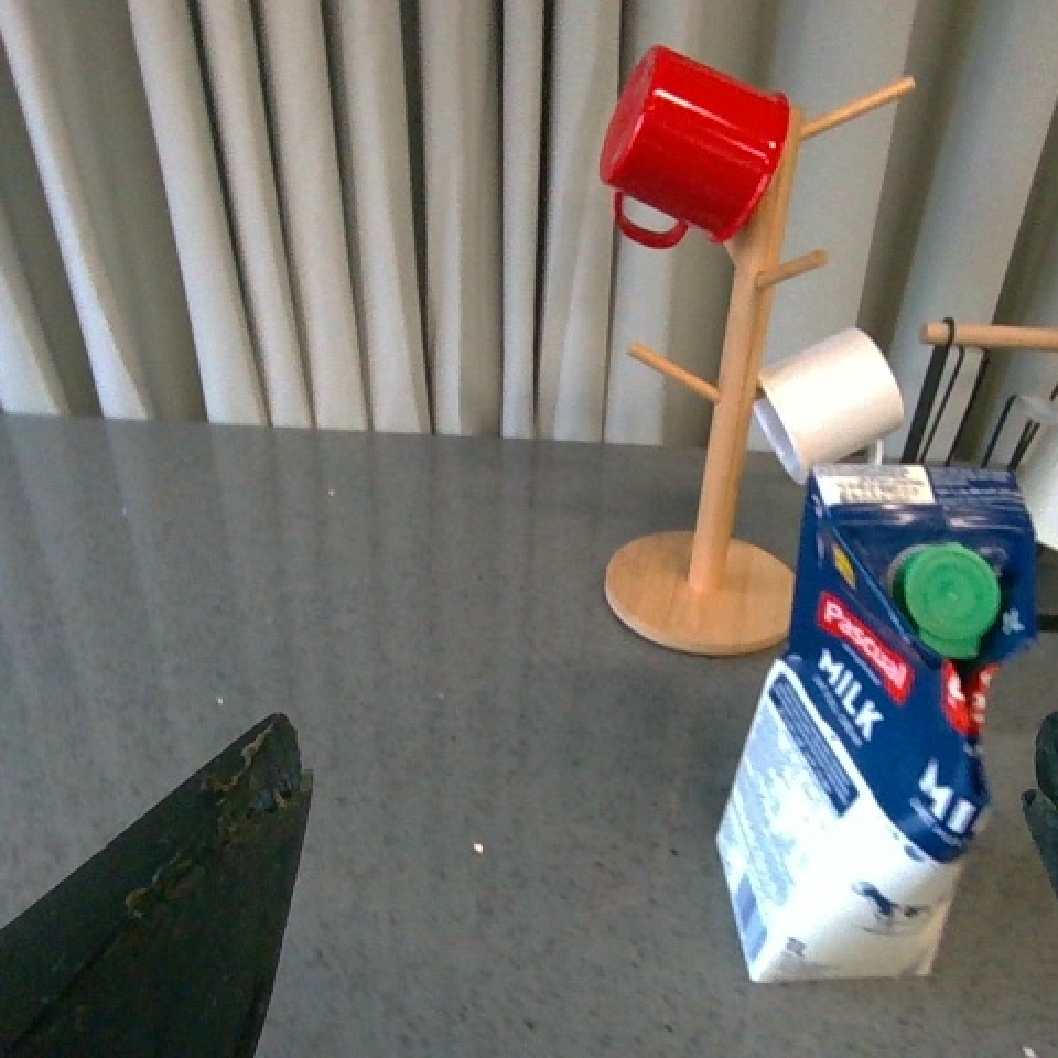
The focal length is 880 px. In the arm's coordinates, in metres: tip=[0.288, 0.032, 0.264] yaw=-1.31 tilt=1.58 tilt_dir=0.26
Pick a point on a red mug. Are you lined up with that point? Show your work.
Red mug: at (688, 144)
Where the gripper would land, going straight down: below the image
Offset right in the image ≈ 0.041 m
Offset up in the image ≈ 0.350 m
Image right, in the arm's axes = (cos(yaw), sin(yaw)) = (cos(-1.31), sin(-1.31)) = (0.258, -0.966)
Image up, in the arm's axes = (-sin(yaw), cos(yaw)) = (0.966, 0.258)
Move = offset right * image right + offset up * image up = 0.041 * (0.258, -0.966) + 0.350 * (0.966, 0.258) = (0.349, 0.051) m
New position = tip + move = (0.288, 0.032) + (0.349, 0.051) = (0.637, 0.083) m
Distance to move = sqrt(0.349^2 + 0.051^2) = 0.353 m
Lined up (within 0.02 m)? 0.353 >= 0.02, so no
